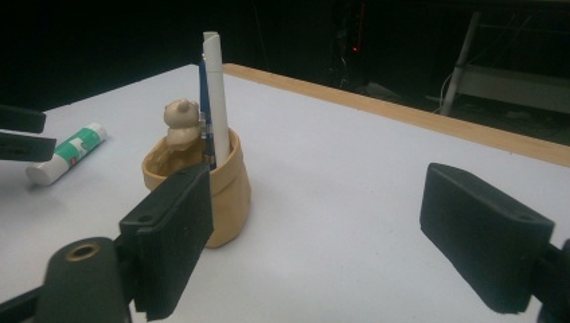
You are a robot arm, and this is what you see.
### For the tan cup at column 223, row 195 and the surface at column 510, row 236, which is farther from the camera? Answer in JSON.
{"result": "tan cup at column 223, row 195"}

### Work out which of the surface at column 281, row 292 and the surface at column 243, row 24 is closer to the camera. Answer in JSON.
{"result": "surface at column 281, row 292"}

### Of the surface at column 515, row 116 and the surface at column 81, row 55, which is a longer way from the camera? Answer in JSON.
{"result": "surface at column 515, row 116"}

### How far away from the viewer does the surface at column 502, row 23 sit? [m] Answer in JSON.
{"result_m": 1.459}

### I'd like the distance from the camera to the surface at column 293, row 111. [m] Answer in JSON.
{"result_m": 0.443}

